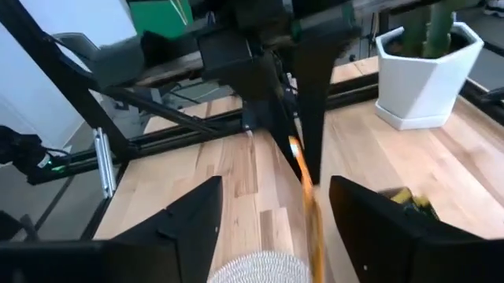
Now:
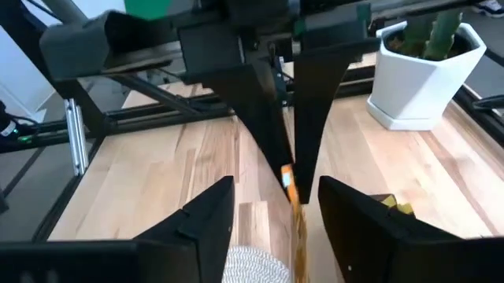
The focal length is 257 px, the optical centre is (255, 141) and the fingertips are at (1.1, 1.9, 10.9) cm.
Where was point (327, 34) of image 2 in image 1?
[319, 29]
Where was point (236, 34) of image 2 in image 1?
[244, 37]
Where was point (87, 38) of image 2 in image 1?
[126, 54]
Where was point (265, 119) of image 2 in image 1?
[274, 110]
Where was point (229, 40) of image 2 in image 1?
[238, 41]
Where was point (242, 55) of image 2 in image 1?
[250, 52]
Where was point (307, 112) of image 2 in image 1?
[307, 101]
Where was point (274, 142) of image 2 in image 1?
[283, 131]
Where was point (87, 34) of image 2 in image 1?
[126, 50]
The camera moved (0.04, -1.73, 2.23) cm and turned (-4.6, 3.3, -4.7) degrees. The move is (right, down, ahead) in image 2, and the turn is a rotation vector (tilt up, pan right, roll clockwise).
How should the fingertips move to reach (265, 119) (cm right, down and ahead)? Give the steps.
Match in image 1: (274, 110)
Lens distortion: small
Without the rotation = (274, 110) rotated by (4.6, -3.3, 4.7) degrees = (263, 90)
Parallax in y = 90 - 119 = -29 px
Pixels from centre = 90 - 141 = -51 px
Depth = (focal length * move down - pixels from centre * move ahead) / parallax = (257 * (-1.73) - (-51) * 2.23) / (-29) = (-444.61 - (-113.73)) / (-29) = -330.88 / (-29) = 11.4 cm
Right of the camera = (x - centre x) * depth / focal length = (265 - 255) * 11.4 / 257 = 0.4 cm
Down from the camera = (y - centre y) * depth / focal length = (119 - 141) * 11.4 / 257 = -1.0 cm
Offset = (right, down, depth) - fingertips = (0.4, -1.0, 11.4) - (1.1, 1.9, 10.9) = (-0.7, -2.9, 0.5) cm
Between the fingers? no
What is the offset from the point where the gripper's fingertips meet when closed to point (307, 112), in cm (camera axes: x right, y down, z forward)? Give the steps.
Match in image 1: (307, 101)
Lens distortion: small
Without the rotation = (307, 101) rotated by (4.6, -3.3, 4.7) degrees = (296, 84)
Parallax in y = 84 - 112 = -28 px
Pixels from centre = 84 - 141 = -57 px
Depth = (focal length * move down - pixels from centre * move ahead) / parallax = (257 * (-1.73) - (-57) * 2.23) / (-28) = (-444.61 - (-127.11)) / (-28) = -317.5 / (-28) = 11.3 cm
Right of the camera = (x - centre x) * depth / focal length = (307 - 255) * 11.3 / 257 = 2.3 cm
Down from the camera = (y - centre y) * depth / focal length = (112 - 141) * 11.3 / 257 = -1.3 cm
Offset = (right, down, depth) - fingertips = (2.3, -1.3, 11.3) - (1.1, 1.9, 10.9) = (1.2, -3.2, 0.4) cm
Between the fingers? no
